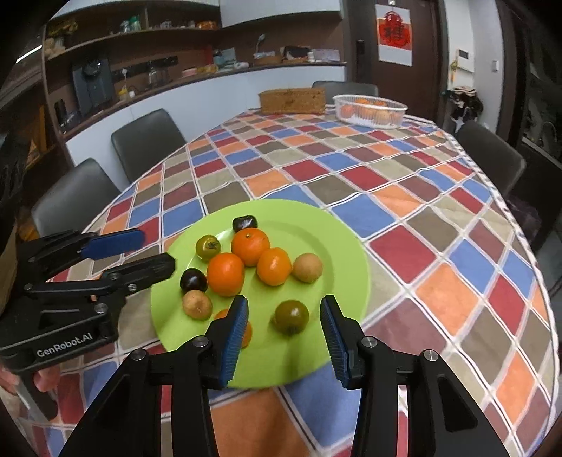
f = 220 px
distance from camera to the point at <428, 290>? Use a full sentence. The point at <428, 290> is at a depth of 184 millimetres.
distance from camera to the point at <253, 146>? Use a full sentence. The point at <253, 146> is at a depth of 488 millimetres.
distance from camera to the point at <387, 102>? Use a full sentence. The point at <387, 102> is at a depth of 627 millimetres.
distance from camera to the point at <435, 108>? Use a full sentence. The point at <435, 108> is at a depth of 1421 millimetres.
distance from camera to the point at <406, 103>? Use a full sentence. The point at <406, 103> is at a depth of 1567 millimetres.
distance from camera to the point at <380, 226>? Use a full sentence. The point at <380, 226> is at a depth of 256 millimetres.
